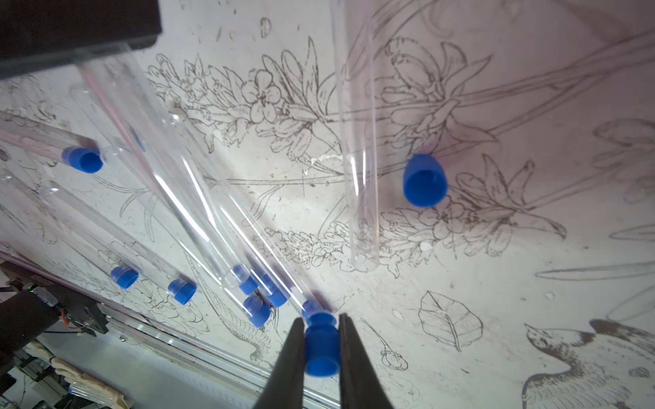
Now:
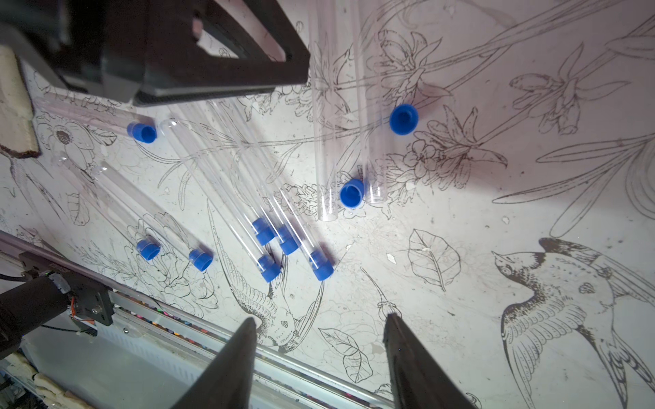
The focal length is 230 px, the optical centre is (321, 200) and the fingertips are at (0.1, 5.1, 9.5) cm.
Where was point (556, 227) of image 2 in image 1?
[619, 310]
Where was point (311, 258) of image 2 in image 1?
[303, 308]
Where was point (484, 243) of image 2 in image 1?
[517, 315]
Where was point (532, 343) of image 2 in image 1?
[556, 407]
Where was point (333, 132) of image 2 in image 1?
[323, 175]
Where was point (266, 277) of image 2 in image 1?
[253, 321]
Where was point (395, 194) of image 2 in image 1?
[406, 253]
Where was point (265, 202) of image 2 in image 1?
[245, 246]
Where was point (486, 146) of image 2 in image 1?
[539, 211]
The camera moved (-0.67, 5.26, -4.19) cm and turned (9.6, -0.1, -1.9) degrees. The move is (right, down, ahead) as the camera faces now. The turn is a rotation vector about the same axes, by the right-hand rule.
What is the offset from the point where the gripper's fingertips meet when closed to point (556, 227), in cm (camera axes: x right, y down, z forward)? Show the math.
Same point in image 1: (619, 310)
Lens distortion: small
With the camera's turn undone = (619, 310) rotated by (-9.6, 0.1, 1.9) degrees = (647, 374)
Disparity in y = 374 - 227 = 147 px
Pixels from centre = 374 - 200 = 174 px
Depth = (focal length * move down - pixels from centre * move ahead) / disparity = (230 * 5.26 - 174 * (-4.19)) / 147 = (1209.8 - (-729.06)) / 147 = 1938.86 / 147 = 13.2 cm
Right of the camera = (x - centre x) * depth / focal length = (556 - 321) * 13.2 / 230 = 13.5 cm
Down from the camera = (y - centre y) * depth / focal length = (227 - 200) * 13.2 / 230 = 1.5 cm
From the fingertips = (right, down, depth) - fingertips = (13.5, 1.5, 13.2) - (0.1, 5.1, 9.5) = (13.4, -3.6, 3.7) cm
If I closed now, would that point be between the fingertips? no
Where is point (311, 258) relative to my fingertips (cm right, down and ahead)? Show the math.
Same point in image 1: (303, 308)
Lens distortion: small
With the camera's turn undone = (303, 308) rotated by (-9.6, 0.1, 1.9) degrees = (297, 359)
Disparity in y = 359 - 258 = 101 px
Pixels from centre = 359 - 200 = 159 px
Depth = (focal length * move down - pixels from centre * move ahead) / disparity = (230 * 5.26 - 159 * (-4.19)) / 101 = (1209.8 - (-666.21)) / 101 = 1876.01 / 101 = 18.6 cm
Right of the camera: about -0.8 cm
Down from the camera: about 4.3 cm
From the fingertips = (right, down, depth) - fingertips = (-0.8, 4.3, 18.6) - (0.1, 5.1, 9.5) = (-0.9, -0.8, 9.1) cm
If I closed now, would that point be between the fingertips? no
